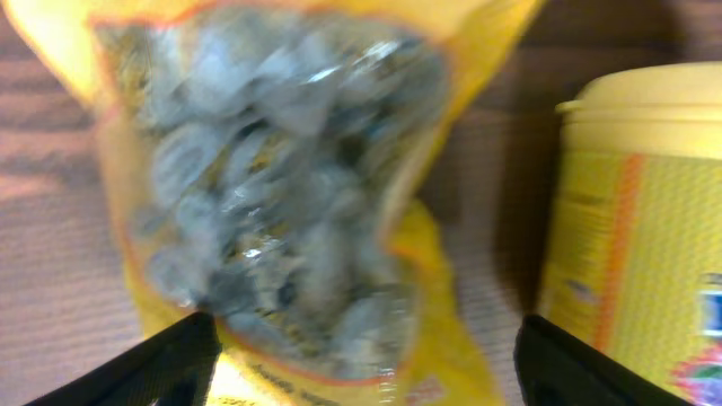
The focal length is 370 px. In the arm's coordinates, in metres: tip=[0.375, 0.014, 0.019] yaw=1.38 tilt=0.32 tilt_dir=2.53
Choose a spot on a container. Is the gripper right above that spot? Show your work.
Container: at (630, 294)
Where the gripper would land: (357, 319)
Offset right in the image ~ 0.060 m
Offset up in the image ~ 0.015 m
Image right, in the arm's axes = (cos(yaw), sin(yaw)) = (cos(1.38), sin(1.38)) = (0.190, 0.982)
Image up, in the arm's axes = (-sin(yaw), cos(yaw)) = (-0.982, 0.190)
Move = offset right * image right + offset up * image up = 0.060 * (0.190, 0.982) + 0.015 * (-0.982, 0.190) = (-0.003, 0.062) m
Goal = tip + move = (0.375, 0.014) + (-0.003, 0.062) = (0.372, 0.076) m
Distance to move = sqrt((-0.003)**2 + 0.062**2) = 0.062 m
Lined up (within 0.02 m)? 0.062 >= 0.02, so no
